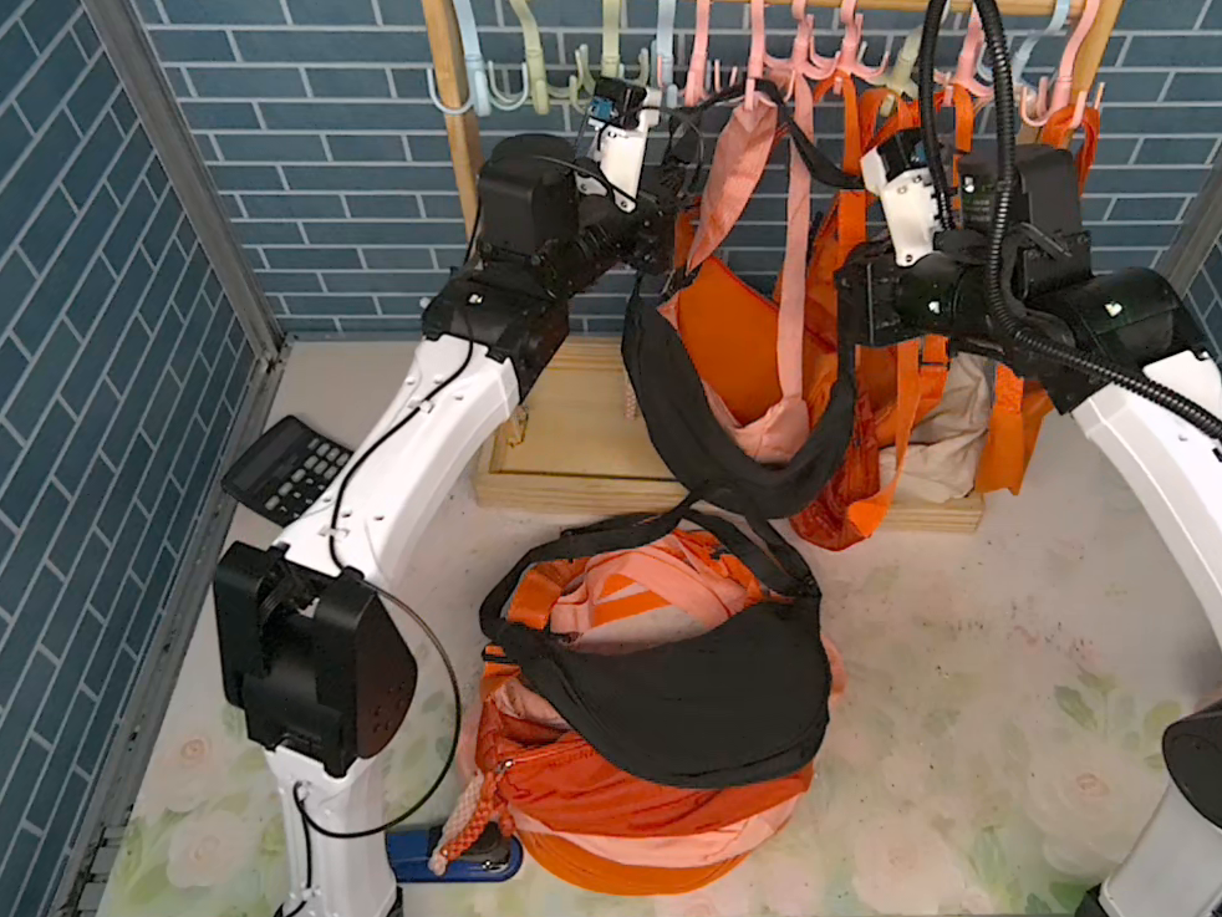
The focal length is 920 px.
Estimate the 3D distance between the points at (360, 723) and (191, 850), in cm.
46.5
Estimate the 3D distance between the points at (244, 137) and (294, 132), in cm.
5.5
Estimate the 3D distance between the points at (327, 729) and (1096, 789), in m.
0.714
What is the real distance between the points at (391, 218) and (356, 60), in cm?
20.8
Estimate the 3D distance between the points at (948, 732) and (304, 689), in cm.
63.1
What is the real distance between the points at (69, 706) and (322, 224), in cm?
59.3
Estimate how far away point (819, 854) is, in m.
0.827
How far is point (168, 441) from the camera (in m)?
1.030
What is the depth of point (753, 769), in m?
0.717
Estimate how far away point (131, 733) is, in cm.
94.3
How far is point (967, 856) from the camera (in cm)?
82.6
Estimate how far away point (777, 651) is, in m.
0.827
